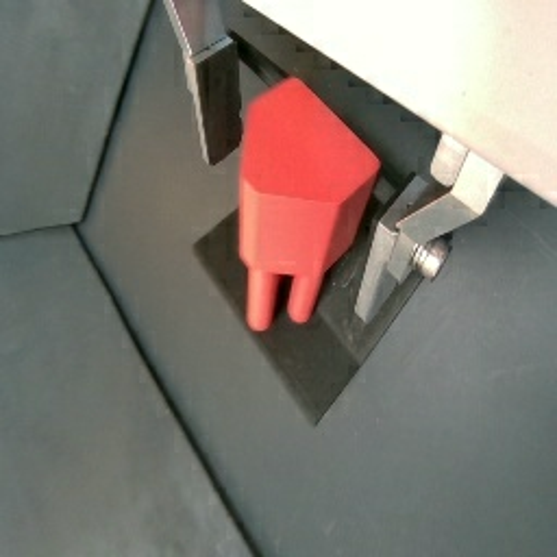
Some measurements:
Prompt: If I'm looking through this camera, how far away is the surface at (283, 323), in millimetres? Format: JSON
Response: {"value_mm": 216}

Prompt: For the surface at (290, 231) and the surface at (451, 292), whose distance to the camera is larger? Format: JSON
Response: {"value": "surface at (451, 292)"}

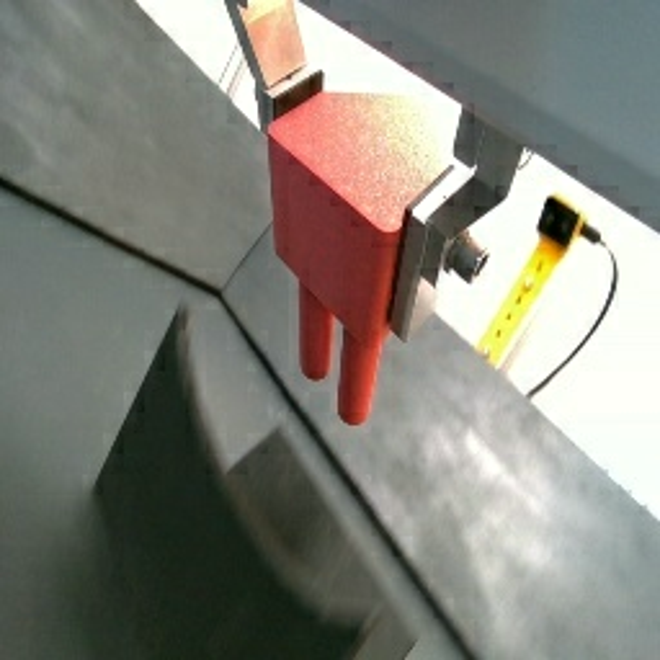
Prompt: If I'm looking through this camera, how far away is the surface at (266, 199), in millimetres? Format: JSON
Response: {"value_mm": 585}

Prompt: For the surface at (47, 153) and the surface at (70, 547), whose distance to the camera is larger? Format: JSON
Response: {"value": "surface at (47, 153)"}

